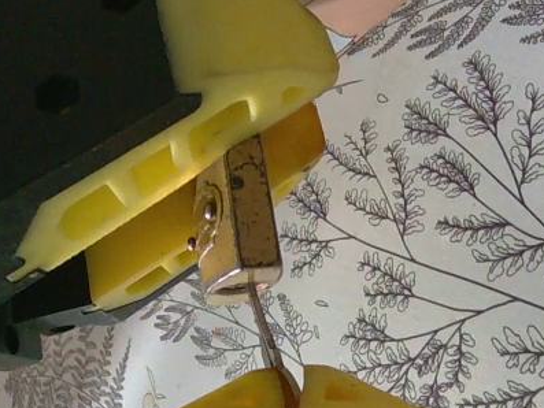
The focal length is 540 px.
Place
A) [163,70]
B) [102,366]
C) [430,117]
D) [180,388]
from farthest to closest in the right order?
[102,366], [180,388], [430,117], [163,70]

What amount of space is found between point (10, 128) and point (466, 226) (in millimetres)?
97

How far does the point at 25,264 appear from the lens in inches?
3.19

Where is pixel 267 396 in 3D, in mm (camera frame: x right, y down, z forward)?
(-1, 29, 80)

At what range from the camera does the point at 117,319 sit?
0.126m

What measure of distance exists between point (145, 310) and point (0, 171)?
16.6 centimetres

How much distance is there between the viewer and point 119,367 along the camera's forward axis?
0.231 meters

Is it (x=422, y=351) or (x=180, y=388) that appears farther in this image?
(x=180, y=388)

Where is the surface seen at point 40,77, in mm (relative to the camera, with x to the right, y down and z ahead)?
(-31, -17, 71)

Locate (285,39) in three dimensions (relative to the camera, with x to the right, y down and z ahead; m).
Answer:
(0.002, -0.027, 0.088)

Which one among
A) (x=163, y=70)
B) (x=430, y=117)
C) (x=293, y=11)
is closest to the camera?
(x=163, y=70)

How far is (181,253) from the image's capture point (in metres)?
0.119

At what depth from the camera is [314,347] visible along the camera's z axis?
152mm

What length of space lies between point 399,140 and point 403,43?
0.028m

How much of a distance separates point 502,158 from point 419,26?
0.153 ft

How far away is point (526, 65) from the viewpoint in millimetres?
120

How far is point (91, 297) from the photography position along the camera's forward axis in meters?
0.110

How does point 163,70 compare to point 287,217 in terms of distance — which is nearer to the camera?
point 163,70

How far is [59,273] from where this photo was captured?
0.365 feet

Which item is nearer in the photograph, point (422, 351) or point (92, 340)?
point (422, 351)

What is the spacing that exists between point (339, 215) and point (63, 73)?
0.097 meters

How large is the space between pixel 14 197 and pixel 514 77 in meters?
0.107

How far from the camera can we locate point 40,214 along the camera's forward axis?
73mm
